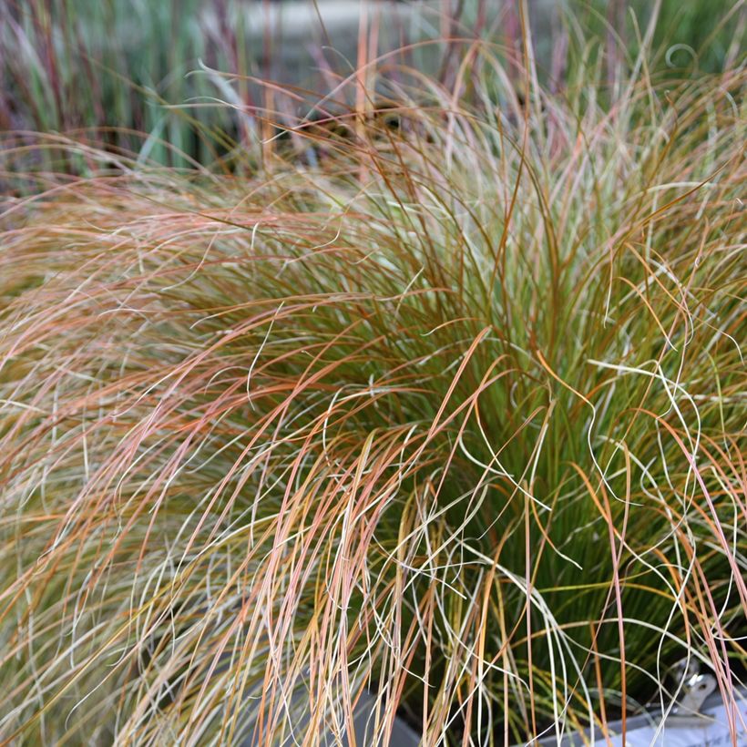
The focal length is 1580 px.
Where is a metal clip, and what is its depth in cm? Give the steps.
Location: (691, 694)
Edges: (690, 725), (693, 660)
Apparent size = √((693 − 690)² + (725 − 660)²) = 65 px
Physical size ≈ 3.3 cm
Depth = focal length × physical size ÷ apparent size = 1580 × 3.3 ÷ 65 = 80.2 cm
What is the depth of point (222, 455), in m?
0.87
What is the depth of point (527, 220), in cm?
90.4
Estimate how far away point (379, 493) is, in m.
0.74
